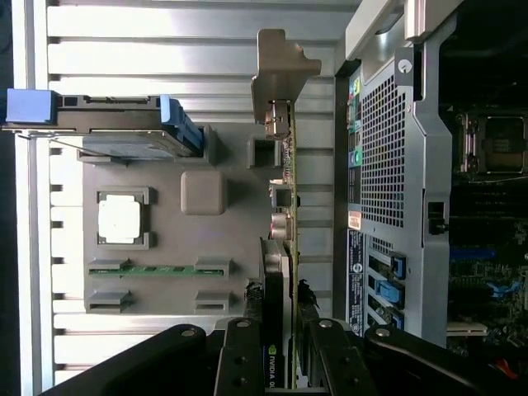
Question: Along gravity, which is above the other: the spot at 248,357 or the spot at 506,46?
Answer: the spot at 248,357

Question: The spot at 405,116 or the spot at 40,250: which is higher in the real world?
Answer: the spot at 405,116

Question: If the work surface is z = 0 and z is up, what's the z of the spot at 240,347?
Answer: 10.3 inches

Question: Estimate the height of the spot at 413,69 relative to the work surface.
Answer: 5.6 inches

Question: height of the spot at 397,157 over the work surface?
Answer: 4.6 inches

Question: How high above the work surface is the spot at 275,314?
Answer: 8.5 inches

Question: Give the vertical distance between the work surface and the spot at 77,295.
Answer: 0.0 inches

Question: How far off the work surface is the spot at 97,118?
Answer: 6.0 inches

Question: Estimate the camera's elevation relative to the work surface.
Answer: 13.8 inches

